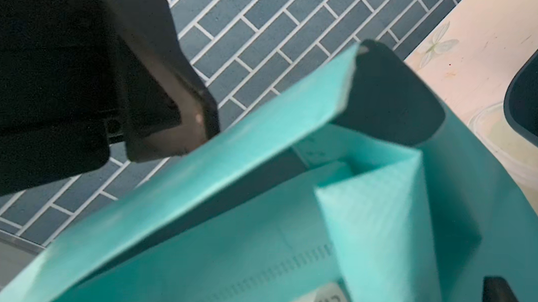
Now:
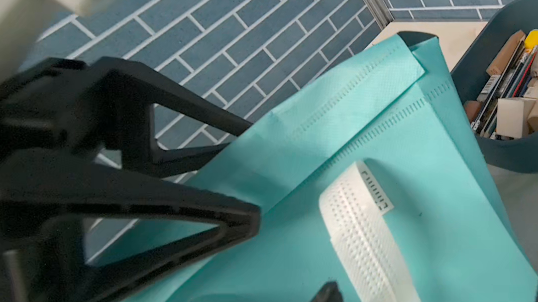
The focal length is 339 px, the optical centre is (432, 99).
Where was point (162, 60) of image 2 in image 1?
[271, 13]
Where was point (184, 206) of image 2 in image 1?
moved
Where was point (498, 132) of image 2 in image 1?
out of view
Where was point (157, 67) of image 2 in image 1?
[269, 20]
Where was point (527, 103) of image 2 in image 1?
out of view
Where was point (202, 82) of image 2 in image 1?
[307, 33]
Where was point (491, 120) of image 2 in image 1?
out of view
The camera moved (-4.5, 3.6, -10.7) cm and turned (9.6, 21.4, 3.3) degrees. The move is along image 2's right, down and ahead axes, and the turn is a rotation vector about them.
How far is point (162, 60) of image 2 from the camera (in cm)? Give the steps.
Same point in image 1: (271, 13)
Lens distortion: small, but non-square pixels can throw off triangulation
Depth by eye ≈ 62.3 cm
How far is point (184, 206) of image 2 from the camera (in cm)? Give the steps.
Same point in image 1: it moved, so can't triangulate
Depth by eye ≈ 12.7 cm
